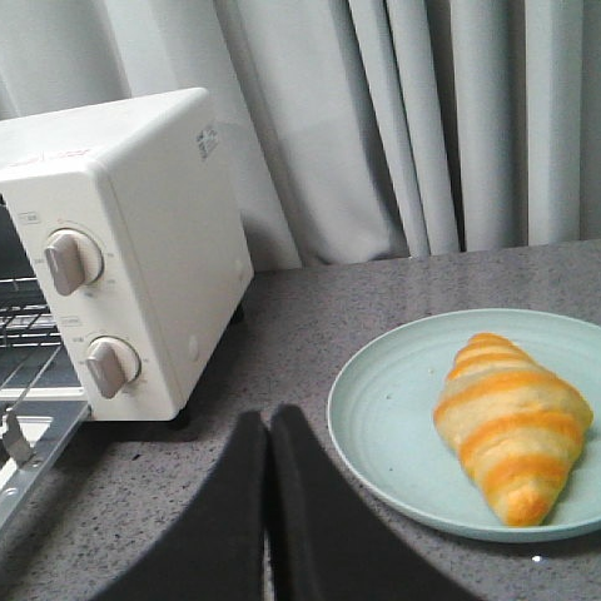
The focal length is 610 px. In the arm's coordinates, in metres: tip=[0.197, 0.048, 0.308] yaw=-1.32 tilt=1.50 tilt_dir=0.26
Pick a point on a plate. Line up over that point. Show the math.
Plate: at (393, 390)
Where the gripper would land: below the image
Offset right in the image ≈ 0.046 m
Offset up in the image ≈ 0.270 m
Image right, in the arm's axes = (cos(yaw), sin(yaw)) = (cos(-1.32), sin(-1.32)) = (0.248, -0.969)
Image up, in the arm's axes = (-sin(yaw), cos(yaw)) = (0.969, 0.248)
Move = offset right × image right + offset up × image up = 0.046 × (0.248, -0.969) + 0.270 × (0.969, 0.248) = (0.273, 0.022) m
Target = tip + move = (0.197, 0.048) + (0.273, 0.022) = (0.470, 0.070) m
Length of the move = √(0.273² + 0.022²) = 0.274 m
Lined up before moving (within 0.02 m)? 0.274 ≥ 0.02, so no
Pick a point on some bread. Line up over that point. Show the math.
Bread: at (512, 427)
Where the gripper would land: below the image
Offset right in the image ≈ 0.095 m
Offset up in the image ≈ 0.169 m
Image right, in the arm's axes = (cos(yaw), sin(yaw)) = (cos(-1.32), sin(-1.32)) = (0.248, -0.969)
Image up, in the arm's axes = (-sin(yaw), cos(yaw)) = (0.969, 0.248)
Move = offset right × image right + offset up × image up = 0.095 × (0.248, -0.969) + 0.169 × (0.969, 0.248) = (0.187, -0.050) m
Target = tip + move = (0.197, 0.048) + (0.187, -0.050) = (0.384, -0.002) m
Length of the move = √(0.187² + (-0.050)²) = 0.194 m
Lined up before moving (within 0.02 m)? 0.194 ≥ 0.02, so no
